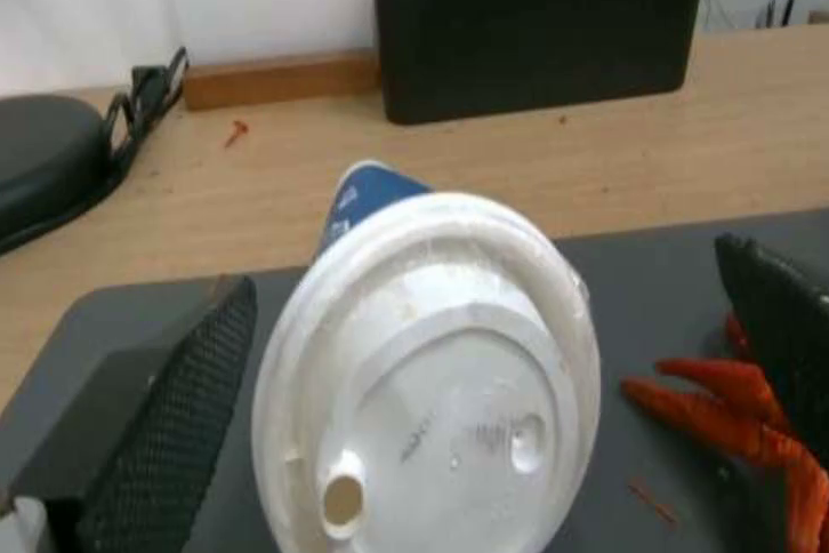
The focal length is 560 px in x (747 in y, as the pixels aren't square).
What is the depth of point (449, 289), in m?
0.12
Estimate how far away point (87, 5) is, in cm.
45.9
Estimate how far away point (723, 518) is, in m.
0.17
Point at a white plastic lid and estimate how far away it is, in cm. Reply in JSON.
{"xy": [428, 402], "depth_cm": 12.4}
